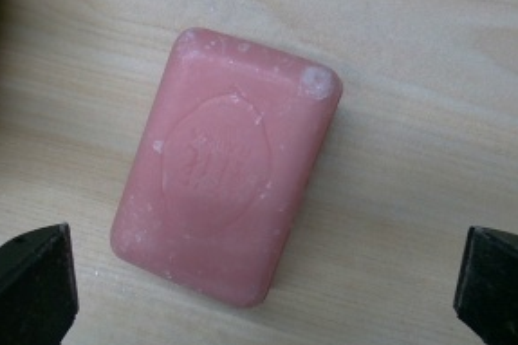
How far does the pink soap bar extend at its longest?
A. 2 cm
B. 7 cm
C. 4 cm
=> B. 7 cm
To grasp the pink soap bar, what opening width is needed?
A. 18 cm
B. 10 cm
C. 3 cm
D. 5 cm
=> D. 5 cm
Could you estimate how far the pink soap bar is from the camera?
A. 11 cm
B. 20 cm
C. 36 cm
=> A. 11 cm
